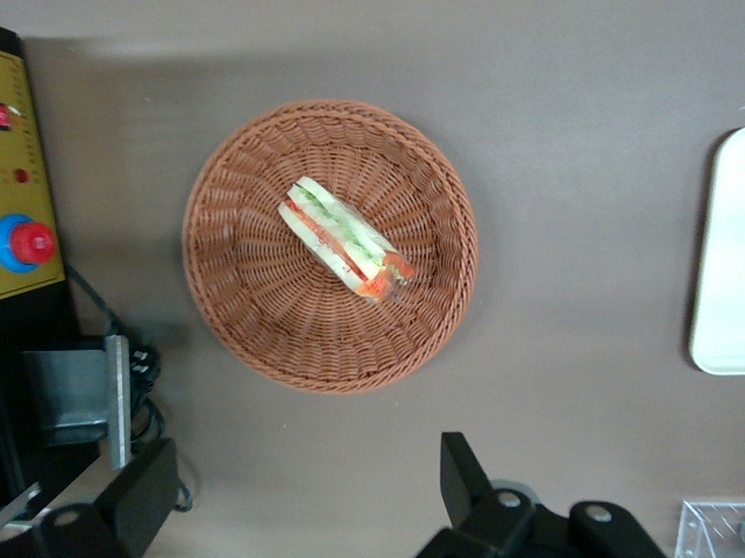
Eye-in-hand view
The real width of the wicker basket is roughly 29.1cm.
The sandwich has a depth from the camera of 39.3cm.
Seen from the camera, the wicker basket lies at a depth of 47.4cm.
